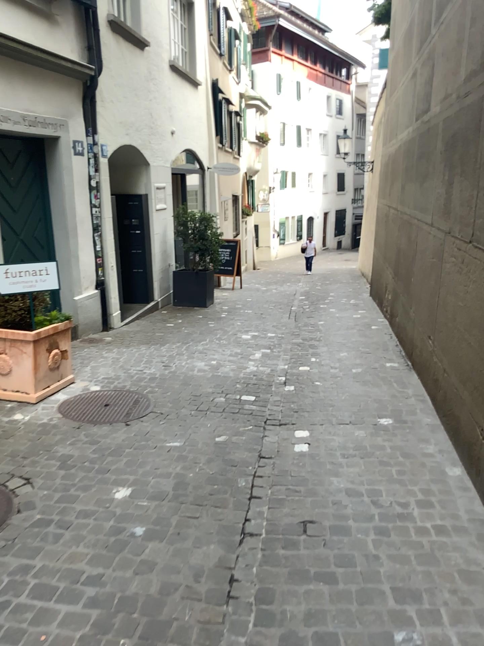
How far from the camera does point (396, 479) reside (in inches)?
115

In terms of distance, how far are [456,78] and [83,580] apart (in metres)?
3.76

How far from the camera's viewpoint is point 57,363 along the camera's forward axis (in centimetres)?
435

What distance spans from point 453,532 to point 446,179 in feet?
8.44

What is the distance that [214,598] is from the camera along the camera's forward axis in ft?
6.78

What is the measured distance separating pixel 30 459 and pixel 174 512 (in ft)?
3.49

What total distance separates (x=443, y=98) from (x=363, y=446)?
2575 mm

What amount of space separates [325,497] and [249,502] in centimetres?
40

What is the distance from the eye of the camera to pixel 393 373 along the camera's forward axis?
4.81 metres

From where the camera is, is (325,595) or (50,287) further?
(50,287)

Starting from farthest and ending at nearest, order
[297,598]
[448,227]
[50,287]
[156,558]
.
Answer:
[50,287] → [448,227] → [156,558] → [297,598]

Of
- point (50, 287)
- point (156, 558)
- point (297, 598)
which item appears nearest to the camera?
point (297, 598)

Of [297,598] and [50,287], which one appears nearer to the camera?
[297,598]

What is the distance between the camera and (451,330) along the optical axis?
12.0 ft

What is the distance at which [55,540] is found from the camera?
239cm

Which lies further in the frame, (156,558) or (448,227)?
(448,227)

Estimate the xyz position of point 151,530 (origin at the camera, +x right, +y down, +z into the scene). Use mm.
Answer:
(-417, 993, 2484)

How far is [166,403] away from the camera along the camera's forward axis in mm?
4156

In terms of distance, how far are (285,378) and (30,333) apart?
7.07 ft

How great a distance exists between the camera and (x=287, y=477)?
3008 millimetres

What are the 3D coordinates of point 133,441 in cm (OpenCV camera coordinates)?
(-69, 81, 345)

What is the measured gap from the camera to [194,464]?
3148 mm

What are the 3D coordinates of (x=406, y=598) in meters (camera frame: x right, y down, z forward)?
(0.62, 1.06, 2.02)
